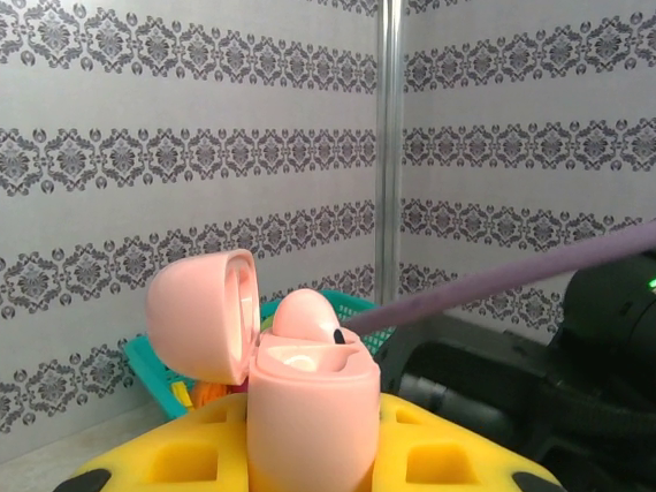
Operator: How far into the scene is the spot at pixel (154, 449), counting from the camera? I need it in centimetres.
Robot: 6.7 cm
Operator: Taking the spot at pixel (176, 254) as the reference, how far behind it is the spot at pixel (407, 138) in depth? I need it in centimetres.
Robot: 26.1 cm
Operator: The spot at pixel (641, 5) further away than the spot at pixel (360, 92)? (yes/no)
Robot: No
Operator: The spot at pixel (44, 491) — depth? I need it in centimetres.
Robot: 45.2 cm
